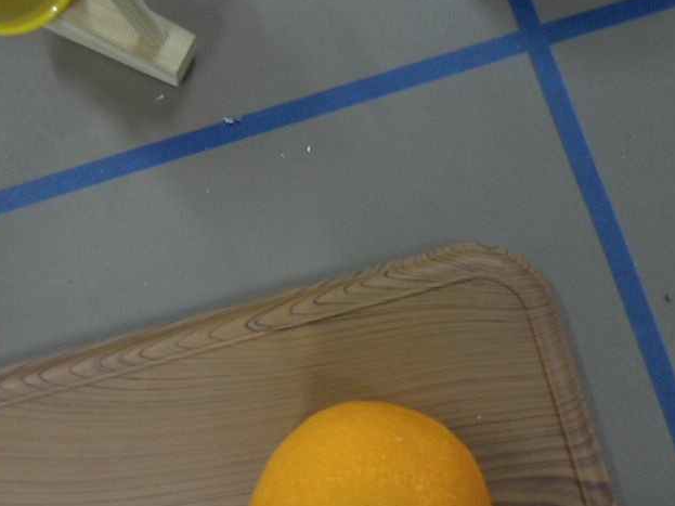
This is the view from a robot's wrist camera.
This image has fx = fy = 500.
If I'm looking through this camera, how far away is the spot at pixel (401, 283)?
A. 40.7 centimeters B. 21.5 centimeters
B
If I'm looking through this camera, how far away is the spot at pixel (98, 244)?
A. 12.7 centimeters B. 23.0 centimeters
B
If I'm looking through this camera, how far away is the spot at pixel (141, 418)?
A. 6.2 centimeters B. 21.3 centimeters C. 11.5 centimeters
B
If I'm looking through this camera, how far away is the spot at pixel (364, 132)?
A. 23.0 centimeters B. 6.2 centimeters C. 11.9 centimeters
A
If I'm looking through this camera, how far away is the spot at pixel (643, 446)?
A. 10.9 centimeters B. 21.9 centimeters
B
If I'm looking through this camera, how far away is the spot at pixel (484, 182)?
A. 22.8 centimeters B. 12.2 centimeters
A
